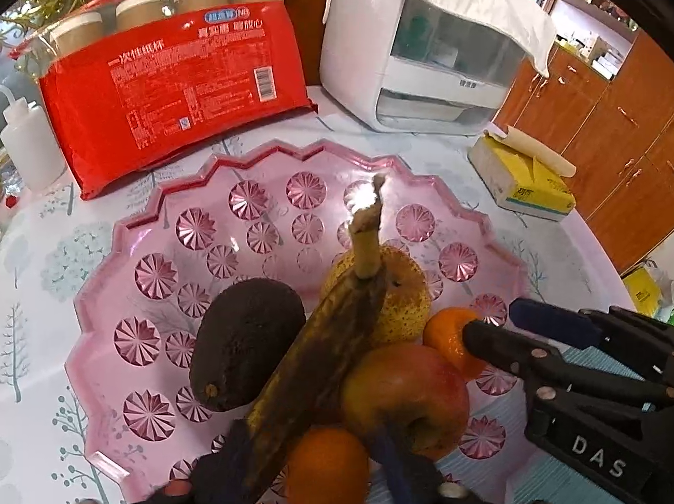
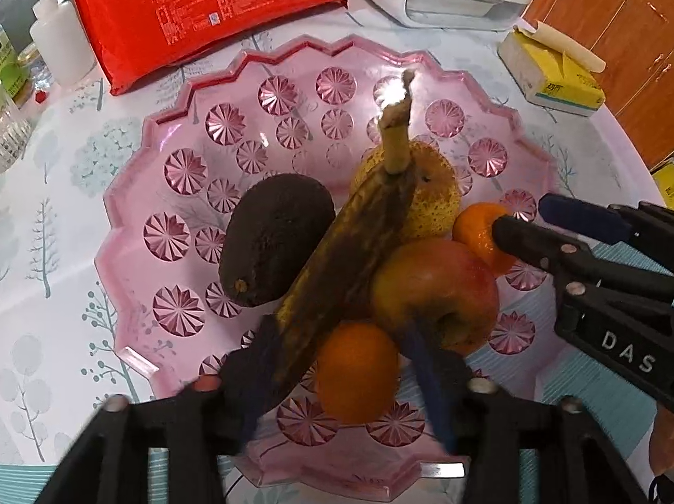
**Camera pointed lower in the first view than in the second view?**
no

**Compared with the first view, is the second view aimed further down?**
yes

